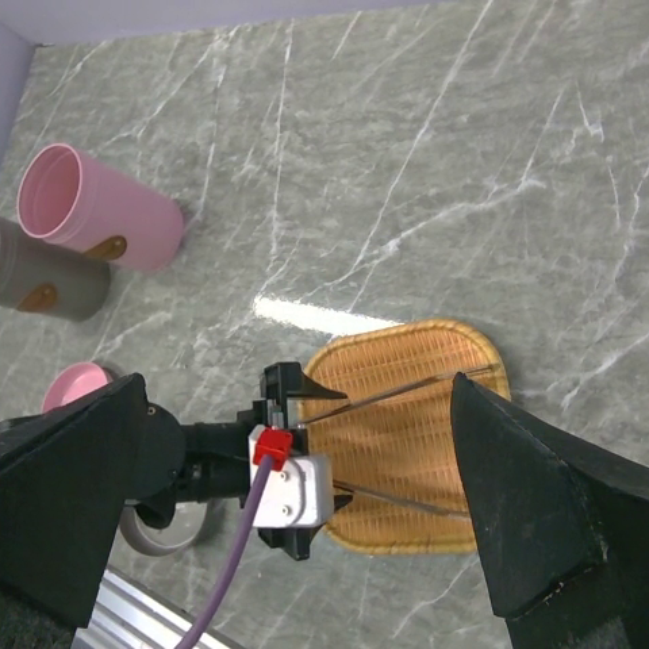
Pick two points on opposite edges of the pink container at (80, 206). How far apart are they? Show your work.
Physical span ≈ 9.7 cm
Opposite edges: (82, 251), (118, 173)
Span in the image = √((118 - 82)² + (251 - 173)²) = 86 px
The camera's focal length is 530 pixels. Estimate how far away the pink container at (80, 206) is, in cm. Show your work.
Distance from the camera = focal length · physical span / span in the image = 530 · 9.7 / 86 = 59.8 cm
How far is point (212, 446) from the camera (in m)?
0.378
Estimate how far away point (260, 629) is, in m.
0.533
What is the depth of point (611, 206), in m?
0.451
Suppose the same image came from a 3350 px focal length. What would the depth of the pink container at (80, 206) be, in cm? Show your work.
Distance from the camera = focal length · physical span / span in the image = 3350 · 9.7 / 86 = 377.8 cm
